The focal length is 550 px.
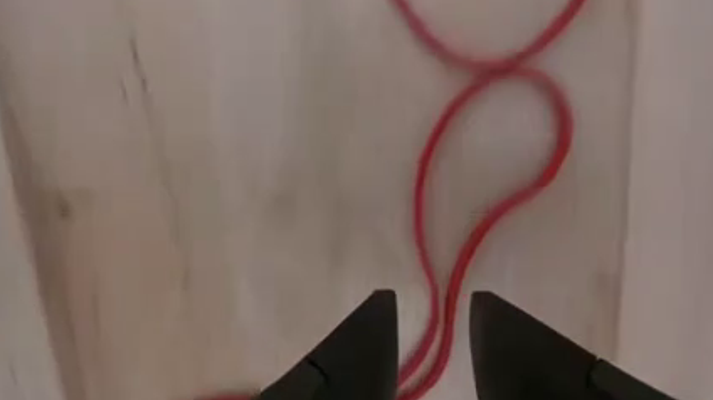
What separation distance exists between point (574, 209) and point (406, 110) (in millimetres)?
45

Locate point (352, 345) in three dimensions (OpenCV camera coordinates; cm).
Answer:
(-0.1, 2.1, 7.9)

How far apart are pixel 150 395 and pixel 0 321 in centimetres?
3.8

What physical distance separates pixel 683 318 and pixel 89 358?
144 mm

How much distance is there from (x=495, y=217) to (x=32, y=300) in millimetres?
108

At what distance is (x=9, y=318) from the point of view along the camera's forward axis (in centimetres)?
12.9

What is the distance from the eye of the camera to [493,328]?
0.09 metres

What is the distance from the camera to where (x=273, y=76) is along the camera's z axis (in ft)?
0.39

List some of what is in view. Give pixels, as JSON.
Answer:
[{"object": "red band", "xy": [491, 136]}]

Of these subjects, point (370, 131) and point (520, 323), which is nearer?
point (520, 323)

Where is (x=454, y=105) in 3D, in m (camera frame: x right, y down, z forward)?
(0.022, -0.021, 0.119)

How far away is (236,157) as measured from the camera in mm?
122

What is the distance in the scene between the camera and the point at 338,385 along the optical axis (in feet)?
0.22

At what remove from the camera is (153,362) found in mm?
131

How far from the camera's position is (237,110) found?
120 millimetres

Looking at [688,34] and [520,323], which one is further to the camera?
[688,34]

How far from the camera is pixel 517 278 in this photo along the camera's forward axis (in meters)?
0.13

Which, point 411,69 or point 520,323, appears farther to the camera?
point 411,69
